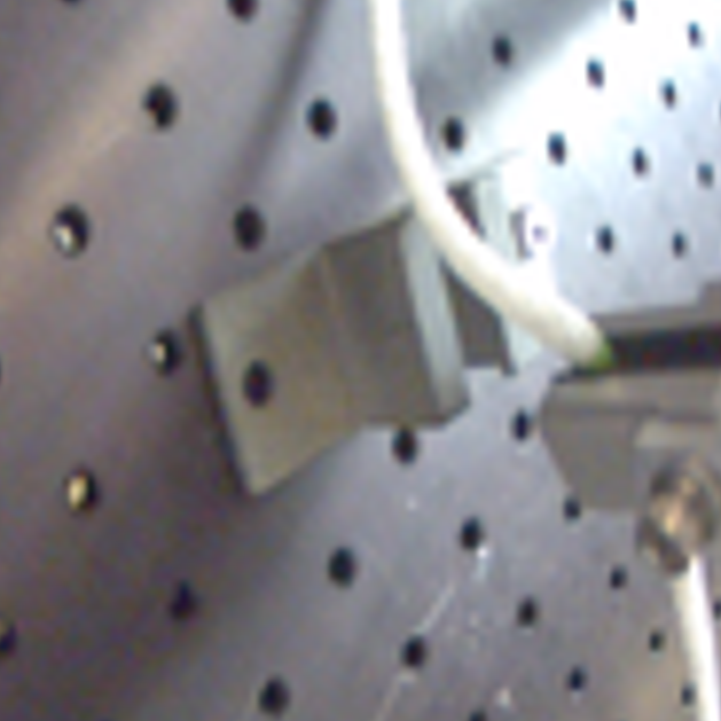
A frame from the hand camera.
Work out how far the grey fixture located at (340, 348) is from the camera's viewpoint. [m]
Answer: 0.162 meters
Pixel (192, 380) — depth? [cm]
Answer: 15.0 centimeters
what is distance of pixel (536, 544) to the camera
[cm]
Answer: 19.6 centimeters
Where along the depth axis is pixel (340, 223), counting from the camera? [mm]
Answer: 167 millimeters
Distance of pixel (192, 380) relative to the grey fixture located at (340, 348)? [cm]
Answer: 3.0 centimeters
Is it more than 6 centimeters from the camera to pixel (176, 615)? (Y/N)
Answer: Y
